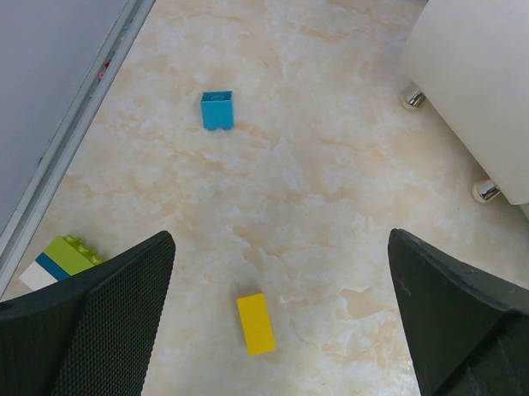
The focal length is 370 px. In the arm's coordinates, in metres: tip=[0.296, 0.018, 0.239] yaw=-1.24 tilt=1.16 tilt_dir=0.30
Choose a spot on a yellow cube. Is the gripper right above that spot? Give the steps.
Yellow cube: at (251, 304)
Going straight down, the gripper lands at: (266, 275)
Error right in the picture ≈ -0.014 m
Error up in the picture ≈ -0.026 m
Picture right, in the arm's axes = (cos(yaw), sin(yaw)) = (cos(-1.24), sin(-1.24)) = (0.325, -0.946)
Picture up, in the arm's axes = (-sin(yaw), cos(yaw)) = (0.946, 0.325)
Move = error right · picture right + error up · picture up = -0.014 · (0.325, -0.946) + (-0.026) · (0.946, 0.325) = (-0.029, 0.005) m
Target = tip + move = (0.296, 0.018) + (-0.029, 0.005) = (0.267, 0.023) m
Distance to move = √((-0.029)² + 0.005²) = 0.029 m
Lined up (within 0.02 m)? 0.029 ≥ 0.02, so no
